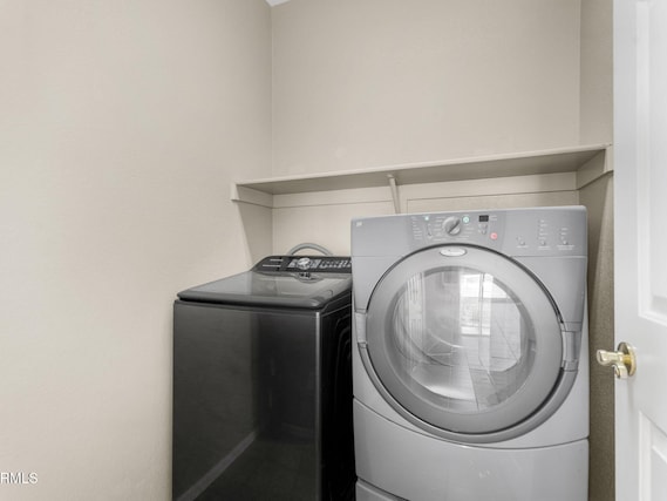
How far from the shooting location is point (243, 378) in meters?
1.20

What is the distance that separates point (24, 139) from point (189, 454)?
1185 millimetres

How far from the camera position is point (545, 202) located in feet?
5.25

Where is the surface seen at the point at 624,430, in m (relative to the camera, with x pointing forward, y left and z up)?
(0.73, -0.62, -0.38)

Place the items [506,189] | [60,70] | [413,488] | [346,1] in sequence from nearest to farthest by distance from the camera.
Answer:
[60,70], [413,488], [506,189], [346,1]

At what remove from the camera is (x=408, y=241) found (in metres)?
1.20

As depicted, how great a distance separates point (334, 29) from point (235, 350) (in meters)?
1.87

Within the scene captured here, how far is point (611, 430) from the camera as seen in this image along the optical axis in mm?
1106

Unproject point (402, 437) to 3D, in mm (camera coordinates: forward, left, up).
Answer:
(1187, -241, -652)

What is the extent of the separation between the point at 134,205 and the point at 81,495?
94 centimetres

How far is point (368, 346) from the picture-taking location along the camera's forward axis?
4.05 ft

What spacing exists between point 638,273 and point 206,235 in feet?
4.81

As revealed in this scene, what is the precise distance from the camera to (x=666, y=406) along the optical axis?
575mm

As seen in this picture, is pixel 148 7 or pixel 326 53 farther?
pixel 326 53

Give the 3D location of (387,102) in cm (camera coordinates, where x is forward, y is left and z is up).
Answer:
(188, -30, 82)

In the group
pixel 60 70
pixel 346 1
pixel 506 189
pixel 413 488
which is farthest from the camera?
pixel 346 1

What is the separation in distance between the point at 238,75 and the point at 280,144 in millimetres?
447

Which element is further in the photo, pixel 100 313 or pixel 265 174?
pixel 265 174

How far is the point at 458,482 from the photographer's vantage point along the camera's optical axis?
1118 mm

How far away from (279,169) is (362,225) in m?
1.03

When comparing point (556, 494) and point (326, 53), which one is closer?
point (556, 494)

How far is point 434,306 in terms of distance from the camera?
3.78 feet

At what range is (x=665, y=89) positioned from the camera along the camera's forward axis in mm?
602
